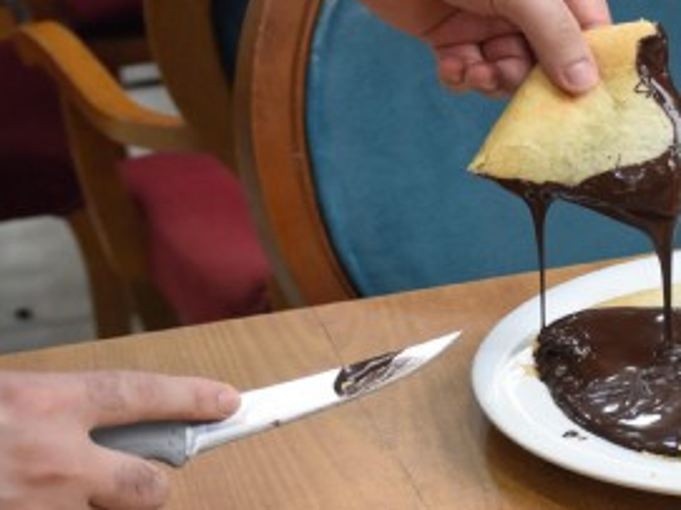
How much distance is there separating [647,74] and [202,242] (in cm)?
129

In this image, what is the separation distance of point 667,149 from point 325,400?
0.28 m

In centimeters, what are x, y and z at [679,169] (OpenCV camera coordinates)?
(21, -5, 108)

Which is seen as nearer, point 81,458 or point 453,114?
point 81,458

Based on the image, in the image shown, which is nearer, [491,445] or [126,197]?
[491,445]

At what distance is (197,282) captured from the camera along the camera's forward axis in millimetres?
2315

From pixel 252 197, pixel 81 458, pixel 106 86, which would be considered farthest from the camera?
pixel 106 86

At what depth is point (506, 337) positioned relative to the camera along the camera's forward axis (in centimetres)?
119

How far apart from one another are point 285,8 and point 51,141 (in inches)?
54.5

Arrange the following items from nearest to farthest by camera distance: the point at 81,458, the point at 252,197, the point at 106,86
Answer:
the point at 81,458 → the point at 252,197 → the point at 106,86

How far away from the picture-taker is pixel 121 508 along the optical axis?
0.93 meters

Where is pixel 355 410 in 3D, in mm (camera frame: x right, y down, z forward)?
(10, 104, 1166)

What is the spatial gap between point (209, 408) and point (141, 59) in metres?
2.73

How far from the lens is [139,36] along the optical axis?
360 centimetres

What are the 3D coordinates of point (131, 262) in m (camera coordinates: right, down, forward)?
(-0.30, 0.01, 2.60)

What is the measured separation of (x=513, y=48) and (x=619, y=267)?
7.3 inches

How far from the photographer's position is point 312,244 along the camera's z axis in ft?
5.15

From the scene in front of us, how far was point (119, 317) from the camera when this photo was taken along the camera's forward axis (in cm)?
295

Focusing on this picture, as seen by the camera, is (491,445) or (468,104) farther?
(468,104)

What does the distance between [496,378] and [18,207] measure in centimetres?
189

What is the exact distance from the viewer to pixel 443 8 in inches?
53.9

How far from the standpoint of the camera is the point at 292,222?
5.11 feet

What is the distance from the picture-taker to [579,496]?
1.02 m
